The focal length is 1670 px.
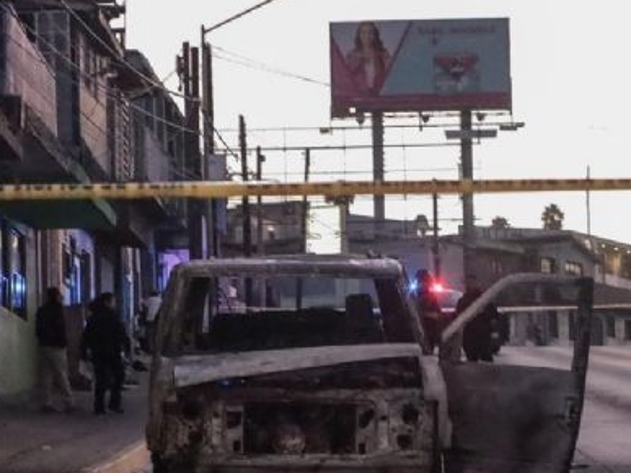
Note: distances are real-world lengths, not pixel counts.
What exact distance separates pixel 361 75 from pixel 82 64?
39.2m

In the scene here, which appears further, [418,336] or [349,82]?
[349,82]

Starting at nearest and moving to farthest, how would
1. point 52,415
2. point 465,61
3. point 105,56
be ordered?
1. point 52,415
2. point 105,56
3. point 465,61

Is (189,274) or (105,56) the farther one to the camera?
(105,56)

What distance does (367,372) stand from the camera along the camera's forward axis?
10.8 m

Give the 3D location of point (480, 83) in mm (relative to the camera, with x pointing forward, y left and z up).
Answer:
(71414, -7084, 6558)

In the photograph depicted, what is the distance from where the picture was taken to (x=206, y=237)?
129 feet

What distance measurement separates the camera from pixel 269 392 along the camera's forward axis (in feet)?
35.0

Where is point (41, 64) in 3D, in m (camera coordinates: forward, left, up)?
(28.97, 4.73, 2.98)

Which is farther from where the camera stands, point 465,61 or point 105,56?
point 465,61

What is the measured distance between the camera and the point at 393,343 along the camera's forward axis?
11.8m

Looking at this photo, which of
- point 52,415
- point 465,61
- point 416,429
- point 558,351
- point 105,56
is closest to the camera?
point 416,429

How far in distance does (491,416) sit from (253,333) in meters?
2.07

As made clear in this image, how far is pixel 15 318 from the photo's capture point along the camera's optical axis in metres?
29.6

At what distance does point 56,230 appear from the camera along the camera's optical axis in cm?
3543

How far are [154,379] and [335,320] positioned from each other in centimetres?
165

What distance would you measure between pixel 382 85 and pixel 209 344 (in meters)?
60.8

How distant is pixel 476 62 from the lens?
71.8 meters

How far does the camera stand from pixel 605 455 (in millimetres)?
14651

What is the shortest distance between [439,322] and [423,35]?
59.5m

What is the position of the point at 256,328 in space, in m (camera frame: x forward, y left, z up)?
(12.66, 0.44, -0.69)

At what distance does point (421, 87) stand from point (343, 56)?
3.87 meters

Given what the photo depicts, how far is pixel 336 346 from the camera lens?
450 inches
